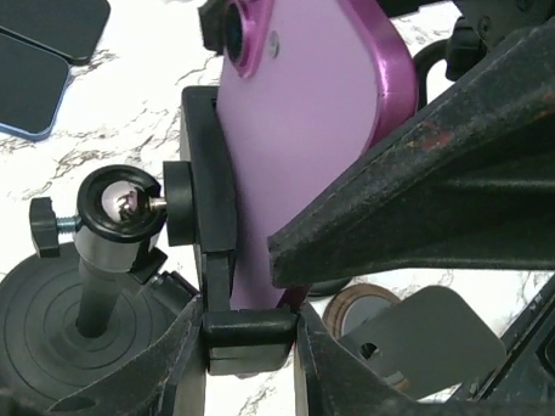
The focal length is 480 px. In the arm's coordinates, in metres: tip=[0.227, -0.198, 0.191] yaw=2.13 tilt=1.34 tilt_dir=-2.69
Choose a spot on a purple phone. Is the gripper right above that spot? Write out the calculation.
Purple phone: pixel (318, 79)
Going straight down, the gripper lands at: (254, 315)
Gap right in the picture ≈ -0.019 m (measured parallel to the ground, though from here the point appears right of the landing spot)
Gap up in the picture ≈ 0.021 m
Picture right, in the arm's axes = (cos(yaw), sin(yaw)) = (cos(2.13), sin(2.13)) = (-0.531, 0.848)
Picture up, in the arm's axes = (-sin(yaw), cos(yaw)) = (-0.848, -0.531)
Move = gap right × picture right + gap up × picture up = -0.019 × (-0.531, 0.848) + 0.021 × (-0.848, -0.531) = (-0.008, -0.027) m
Target = tip + move = (0.227, -0.198) + (-0.008, -0.027) = (0.219, -0.225) m
Distance to move = √((-0.008)² + (-0.027)²) = 0.028 m
Lined up (within 0.02 m)? 0.028 ≥ 0.02, so no
